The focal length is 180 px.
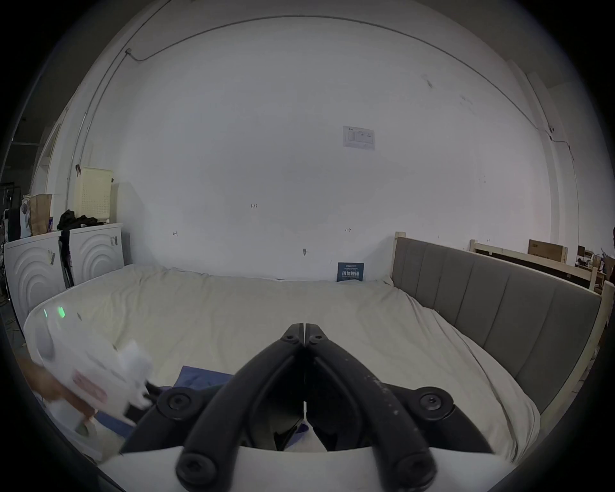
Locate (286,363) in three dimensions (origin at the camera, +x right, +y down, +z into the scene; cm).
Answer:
(-0.9, 5.2, 6.9)

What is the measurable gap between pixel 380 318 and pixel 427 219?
916 millimetres

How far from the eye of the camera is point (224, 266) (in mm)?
1174

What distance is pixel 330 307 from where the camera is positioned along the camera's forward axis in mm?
755

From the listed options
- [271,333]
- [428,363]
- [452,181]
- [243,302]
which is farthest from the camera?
[452,181]

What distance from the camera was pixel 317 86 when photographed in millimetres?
994

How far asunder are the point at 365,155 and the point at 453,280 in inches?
36.84

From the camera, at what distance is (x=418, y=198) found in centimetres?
112.3

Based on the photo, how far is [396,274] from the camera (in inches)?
40.18

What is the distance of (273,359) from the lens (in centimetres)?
7.0

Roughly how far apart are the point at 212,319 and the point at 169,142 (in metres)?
1.425

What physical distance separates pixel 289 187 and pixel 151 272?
1.129 metres

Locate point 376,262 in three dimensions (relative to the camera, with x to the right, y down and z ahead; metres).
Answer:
(0.467, 0.106, 1.182)

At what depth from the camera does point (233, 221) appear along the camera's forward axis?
1135mm

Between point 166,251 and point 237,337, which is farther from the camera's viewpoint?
point 166,251

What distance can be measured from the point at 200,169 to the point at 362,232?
1.215 metres

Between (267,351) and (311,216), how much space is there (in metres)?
1.090

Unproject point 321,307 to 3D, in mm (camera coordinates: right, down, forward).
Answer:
(61, 264, 759)

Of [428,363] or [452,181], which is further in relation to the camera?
[452,181]

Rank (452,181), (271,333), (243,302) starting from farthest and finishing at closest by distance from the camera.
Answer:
(452,181)
(243,302)
(271,333)

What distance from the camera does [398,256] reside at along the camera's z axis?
3.359 ft

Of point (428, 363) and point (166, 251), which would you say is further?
point (166, 251)

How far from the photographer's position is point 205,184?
109.6 centimetres
